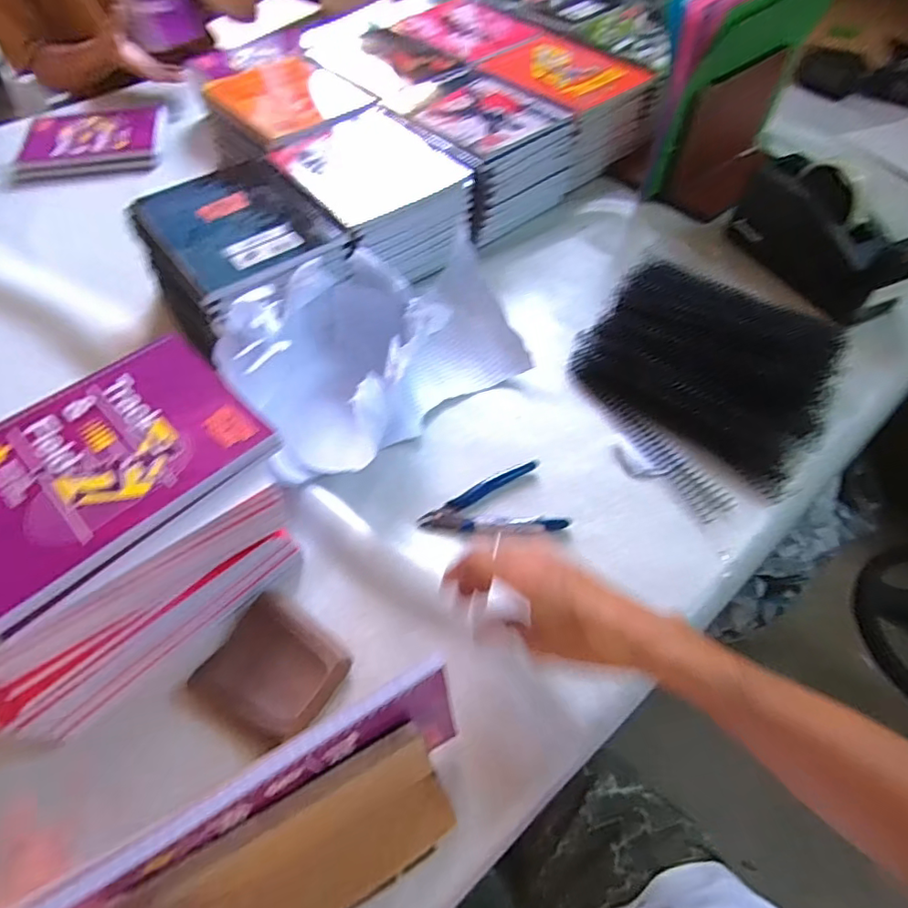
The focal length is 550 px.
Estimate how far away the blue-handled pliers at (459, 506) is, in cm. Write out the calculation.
Edges: (417, 521), (535, 470)
Real size across the view ≈ 11.2 cm
Apparent size = √((535 - 417)² + (521 - 470)²) = 129 px
Distance from the camera = focal length · real size / apparent size = 550 · 11.2 / 129 = 47.8 cm
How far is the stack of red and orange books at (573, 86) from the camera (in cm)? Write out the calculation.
Edges: (536, 36), (625, 156)
Real size across the view ≈ 21.9 cm
Apparent size = √((625 - 536)² + (156 - 36)²) = 149 px
Distance from the camera = focal length · real size / apparent size = 550 · 21.9 / 149 = 80.8 cm
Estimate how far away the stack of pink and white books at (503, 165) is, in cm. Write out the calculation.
Edges: (469, 78), (542, 214)
Real size across the view ≈ 20.7 cm
Apparent size = √((542 - 469)² + (214 - 78)²) = 154 px
Distance from the camera = focal length · real size / apparent size = 550 · 20.7 / 154 = 73.9 cm
